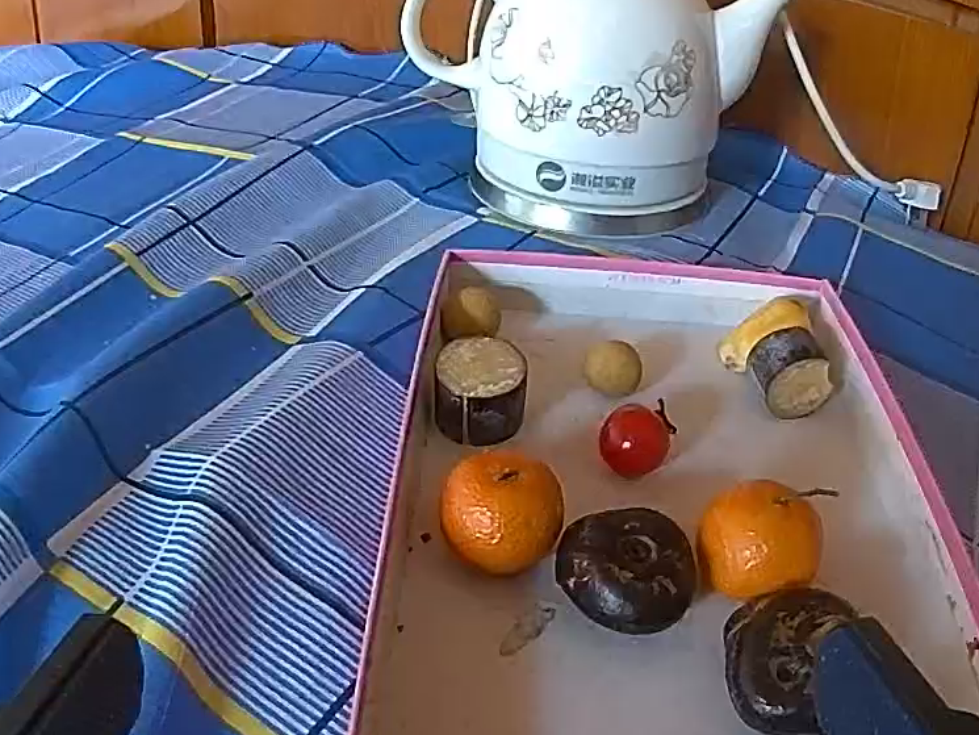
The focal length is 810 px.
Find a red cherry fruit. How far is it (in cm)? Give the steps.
Position in the image: (634, 439)
Edge pixels: (599, 457), (671, 421)
Apparent size = √((671 - 599)² + (457 - 421)²) = 80 px
Actual size ≈ 3.0 cm
Depth = focal length · actual size / apparent size = 810 · 3.0 / 80 = 30.4 cm
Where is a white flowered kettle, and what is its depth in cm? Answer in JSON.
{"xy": [594, 71], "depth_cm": 41.2}
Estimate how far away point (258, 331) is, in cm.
36.7
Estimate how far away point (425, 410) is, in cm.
30.8
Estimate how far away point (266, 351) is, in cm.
36.1
